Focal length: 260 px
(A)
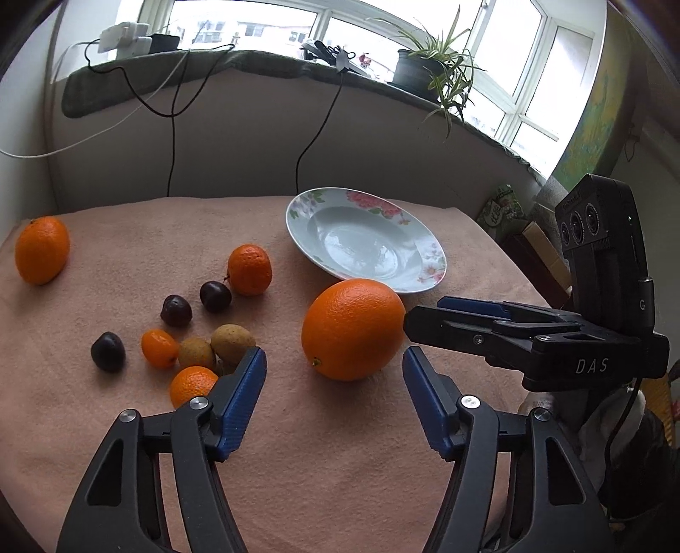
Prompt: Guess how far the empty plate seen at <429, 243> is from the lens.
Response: 29.8 centimetres

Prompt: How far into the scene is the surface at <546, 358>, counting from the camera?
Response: 6.8 centimetres

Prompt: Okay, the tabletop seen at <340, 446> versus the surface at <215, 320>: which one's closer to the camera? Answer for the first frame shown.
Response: the tabletop seen at <340, 446>

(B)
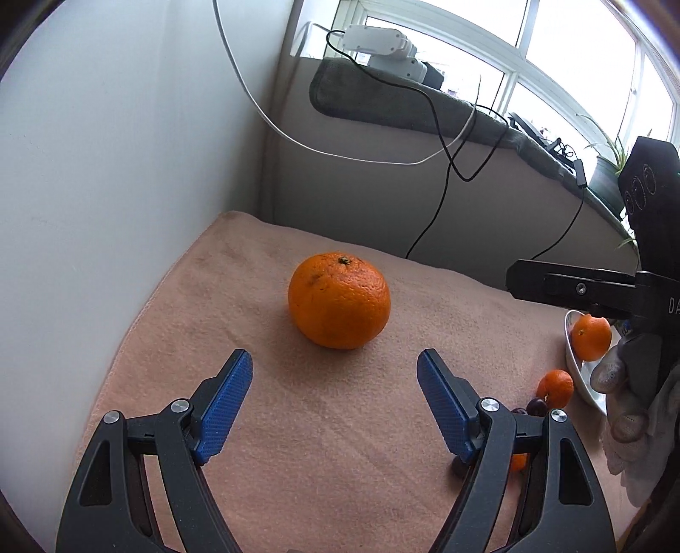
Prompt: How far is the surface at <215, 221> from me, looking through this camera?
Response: 25.1 centimetres

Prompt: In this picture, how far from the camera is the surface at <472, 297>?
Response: 26.5 centimetres

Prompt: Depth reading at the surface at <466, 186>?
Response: 34.4 centimetres

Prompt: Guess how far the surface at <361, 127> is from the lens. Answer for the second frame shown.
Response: 31.4 centimetres

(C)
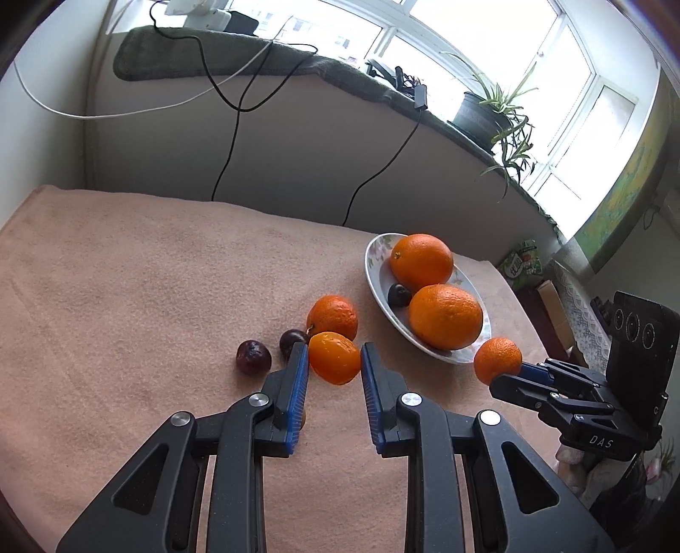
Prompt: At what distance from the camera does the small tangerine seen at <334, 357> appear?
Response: 11.8 centimetres

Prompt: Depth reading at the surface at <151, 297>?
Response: 16.1 centimetres

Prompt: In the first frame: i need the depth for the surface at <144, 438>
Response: 5.6 centimetres

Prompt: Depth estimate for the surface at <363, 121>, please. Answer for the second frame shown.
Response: 30.8 centimetres

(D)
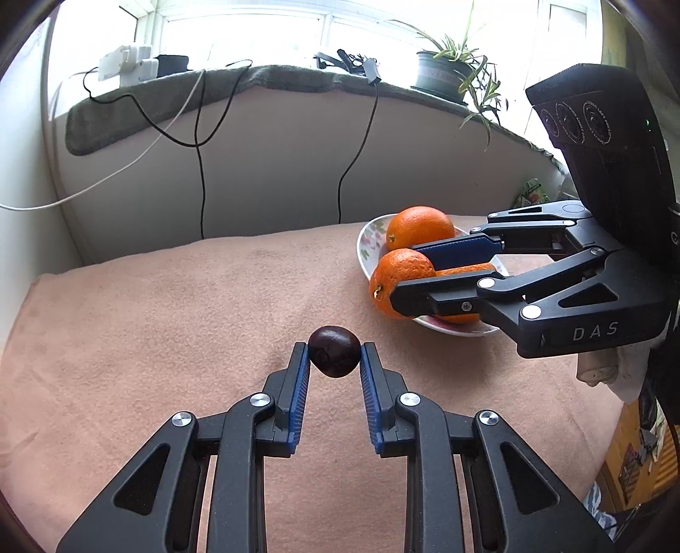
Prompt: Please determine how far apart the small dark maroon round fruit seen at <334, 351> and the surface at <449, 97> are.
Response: 60.1 centimetres

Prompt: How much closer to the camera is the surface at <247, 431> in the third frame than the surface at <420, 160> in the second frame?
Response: 26.6 centimetres

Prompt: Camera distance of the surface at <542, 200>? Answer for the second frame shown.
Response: 33.3 centimetres

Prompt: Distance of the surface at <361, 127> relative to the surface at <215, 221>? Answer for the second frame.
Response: 22.9 centimetres

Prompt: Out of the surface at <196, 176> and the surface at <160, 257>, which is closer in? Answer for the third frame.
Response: the surface at <160, 257>

